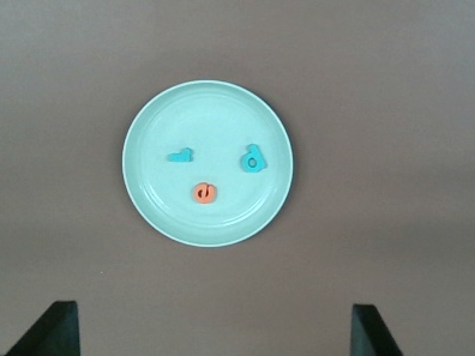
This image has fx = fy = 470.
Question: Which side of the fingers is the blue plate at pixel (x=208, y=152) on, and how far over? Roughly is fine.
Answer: Left by 36 mm.

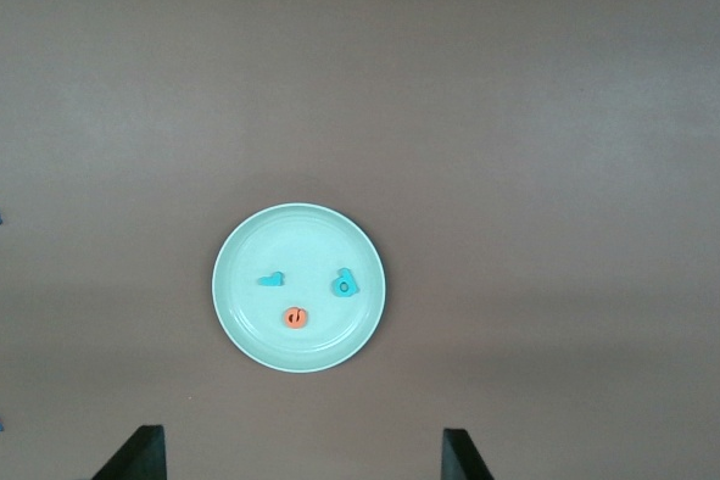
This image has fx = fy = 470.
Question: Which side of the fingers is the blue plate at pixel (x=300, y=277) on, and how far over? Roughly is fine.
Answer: Left by 32 mm.

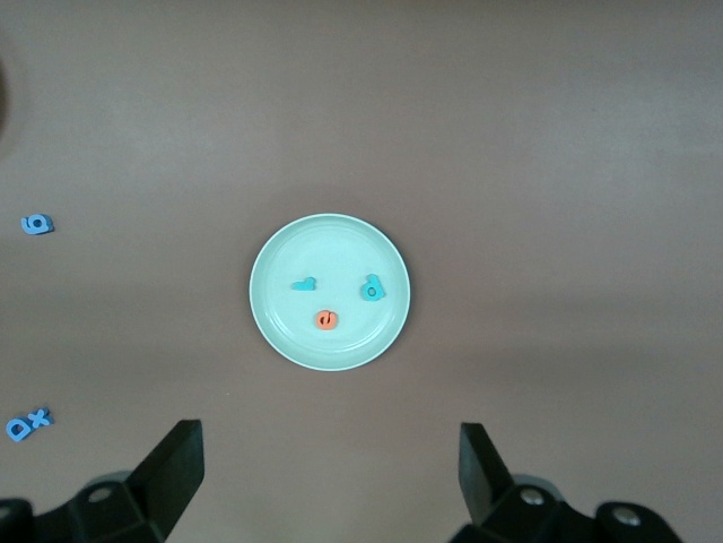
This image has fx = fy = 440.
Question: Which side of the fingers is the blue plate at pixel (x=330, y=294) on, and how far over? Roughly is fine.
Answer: Left by 29 mm.

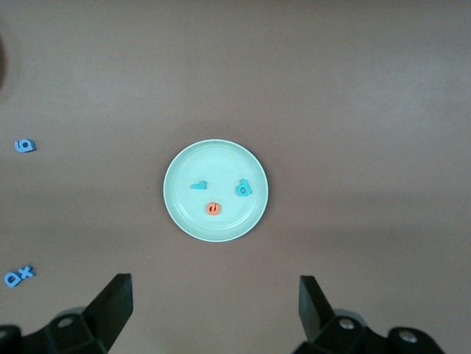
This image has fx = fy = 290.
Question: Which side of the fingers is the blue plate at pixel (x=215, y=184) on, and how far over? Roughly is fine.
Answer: Left by 29 mm.

